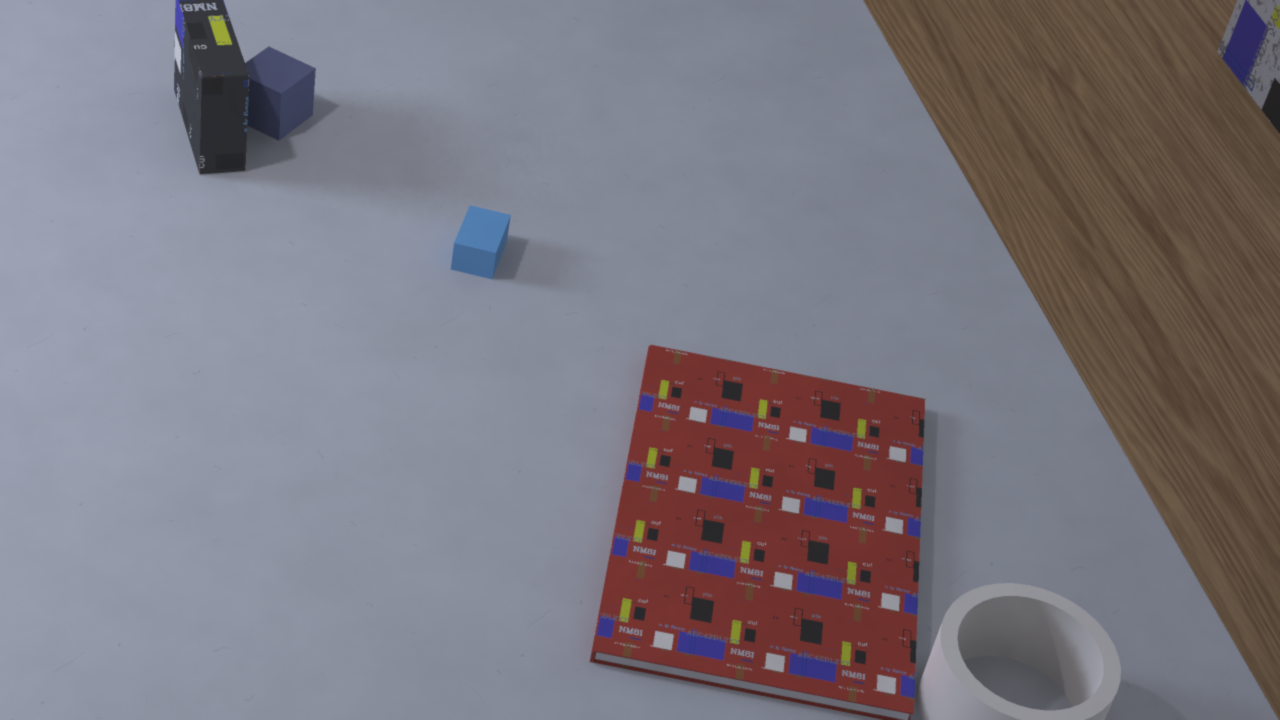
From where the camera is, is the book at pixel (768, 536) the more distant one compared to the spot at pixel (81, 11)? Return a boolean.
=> False
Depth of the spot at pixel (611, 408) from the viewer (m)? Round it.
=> 1.3 metres.
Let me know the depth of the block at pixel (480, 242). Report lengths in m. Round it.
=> 1.3 metres.
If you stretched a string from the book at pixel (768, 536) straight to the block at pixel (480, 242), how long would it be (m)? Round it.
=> 0.3 metres.
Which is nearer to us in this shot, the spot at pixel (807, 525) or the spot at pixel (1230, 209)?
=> The spot at pixel (807, 525).
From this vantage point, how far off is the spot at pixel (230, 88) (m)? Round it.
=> 1.3 metres.
